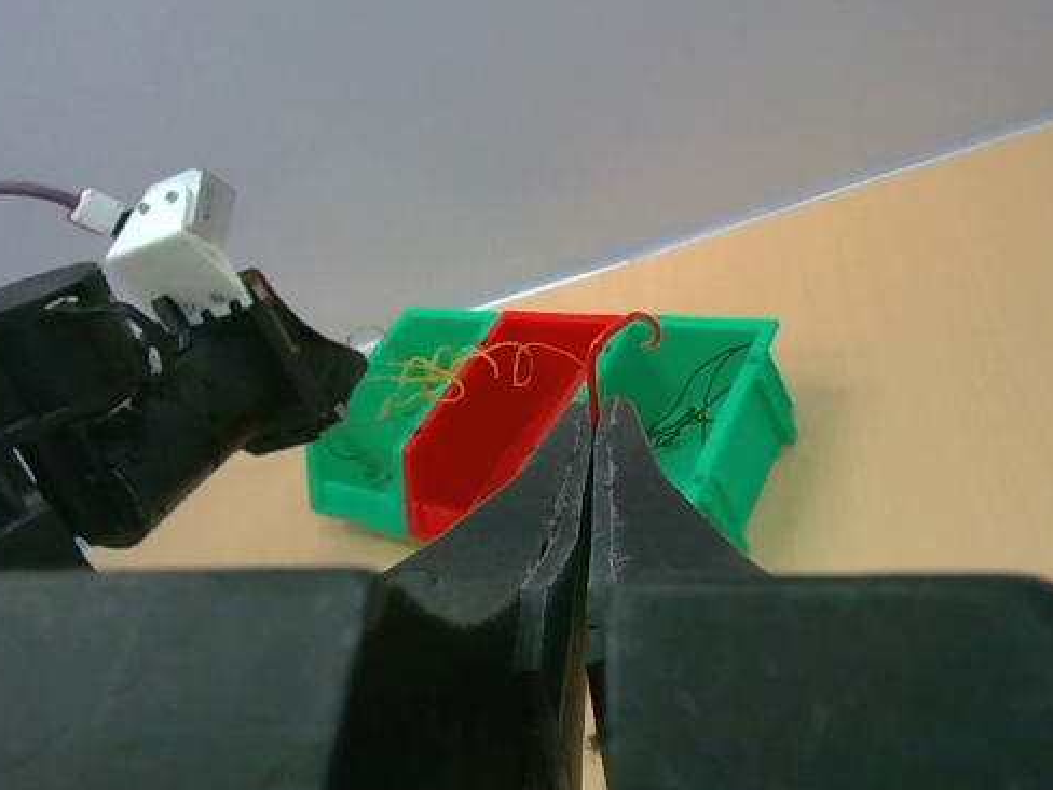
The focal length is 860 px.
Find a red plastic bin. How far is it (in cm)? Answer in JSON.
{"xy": [475, 441], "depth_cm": 63.4}
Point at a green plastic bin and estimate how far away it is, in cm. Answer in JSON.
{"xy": [354, 462], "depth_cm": 69.2}
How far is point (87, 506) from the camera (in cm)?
35.3
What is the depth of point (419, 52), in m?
0.686
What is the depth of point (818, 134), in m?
0.712
